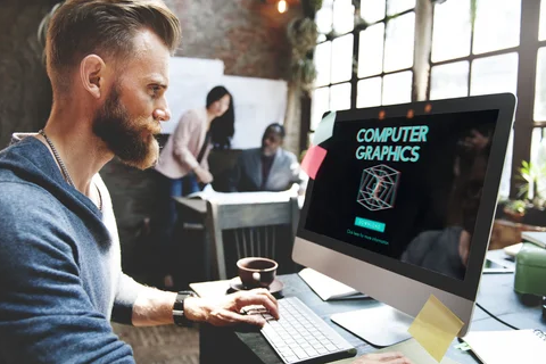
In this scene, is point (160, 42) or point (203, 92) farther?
point (203, 92)

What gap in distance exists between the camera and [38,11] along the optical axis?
4.04 metres

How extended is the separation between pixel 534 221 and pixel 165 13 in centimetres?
251

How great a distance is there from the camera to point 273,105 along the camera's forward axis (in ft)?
17.0

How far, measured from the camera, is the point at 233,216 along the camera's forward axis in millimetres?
1688

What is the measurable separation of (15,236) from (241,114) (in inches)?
176

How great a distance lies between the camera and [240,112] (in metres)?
5.01

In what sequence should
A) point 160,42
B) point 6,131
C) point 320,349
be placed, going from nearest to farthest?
point 320,349 → point 160,42 → point 6,131

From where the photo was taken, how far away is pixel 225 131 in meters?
4.87

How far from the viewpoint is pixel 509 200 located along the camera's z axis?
9.02 feet

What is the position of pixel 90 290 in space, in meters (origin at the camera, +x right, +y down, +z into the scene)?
(-0.37, 0.22, 0.83)

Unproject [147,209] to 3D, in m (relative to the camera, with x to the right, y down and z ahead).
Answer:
(-1.38, 0.31, 4.59)

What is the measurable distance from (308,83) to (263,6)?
3.60 ft

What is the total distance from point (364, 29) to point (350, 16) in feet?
1.01

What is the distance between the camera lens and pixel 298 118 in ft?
17.4

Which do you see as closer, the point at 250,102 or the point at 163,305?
the point at 163,305

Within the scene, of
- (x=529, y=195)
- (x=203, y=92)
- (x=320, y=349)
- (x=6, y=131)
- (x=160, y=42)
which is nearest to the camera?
(x=320, y=349)

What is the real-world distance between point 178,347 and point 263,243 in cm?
124

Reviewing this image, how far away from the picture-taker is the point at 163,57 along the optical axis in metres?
1.02

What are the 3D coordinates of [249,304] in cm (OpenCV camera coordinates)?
(-6, 31, 104)

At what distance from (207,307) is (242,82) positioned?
426cm

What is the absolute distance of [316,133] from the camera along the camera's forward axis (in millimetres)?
1279

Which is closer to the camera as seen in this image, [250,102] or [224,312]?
[224,312]
